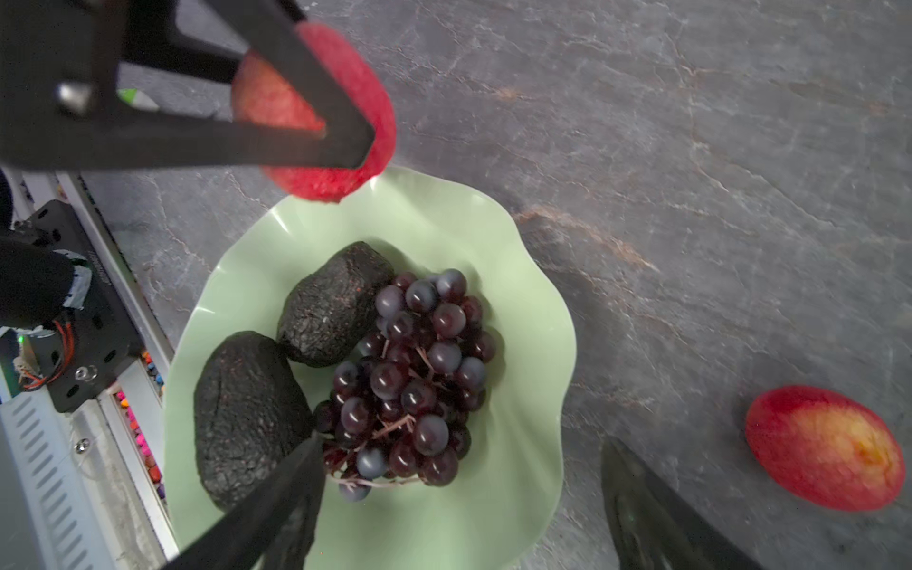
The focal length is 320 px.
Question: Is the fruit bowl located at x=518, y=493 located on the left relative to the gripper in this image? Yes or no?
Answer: no

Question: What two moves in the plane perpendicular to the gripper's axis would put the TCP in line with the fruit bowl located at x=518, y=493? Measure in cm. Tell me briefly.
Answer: Move 2.9 cm right and 6.8 cm down.

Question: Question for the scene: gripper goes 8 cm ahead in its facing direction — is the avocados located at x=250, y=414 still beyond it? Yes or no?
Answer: no

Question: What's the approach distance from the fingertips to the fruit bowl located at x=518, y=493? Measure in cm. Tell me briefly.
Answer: 3.0 cm.

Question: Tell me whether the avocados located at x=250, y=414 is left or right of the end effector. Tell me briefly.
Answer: Left, no doubt.

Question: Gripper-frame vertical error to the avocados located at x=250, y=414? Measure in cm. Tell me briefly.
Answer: Move 3.8 cm down.

